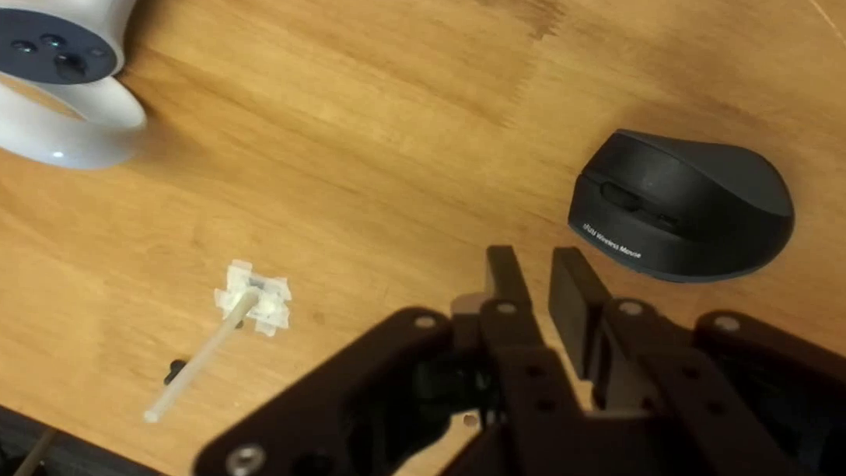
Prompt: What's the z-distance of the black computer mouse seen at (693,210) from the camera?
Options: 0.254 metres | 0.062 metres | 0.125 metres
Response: 0.254 metres

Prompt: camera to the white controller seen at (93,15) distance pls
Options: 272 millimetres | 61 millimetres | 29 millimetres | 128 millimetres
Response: 272 millimetres

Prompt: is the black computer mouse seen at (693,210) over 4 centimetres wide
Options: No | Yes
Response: Yes

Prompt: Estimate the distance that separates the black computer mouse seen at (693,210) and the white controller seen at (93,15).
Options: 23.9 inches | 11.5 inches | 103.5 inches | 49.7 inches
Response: 11.5 inches

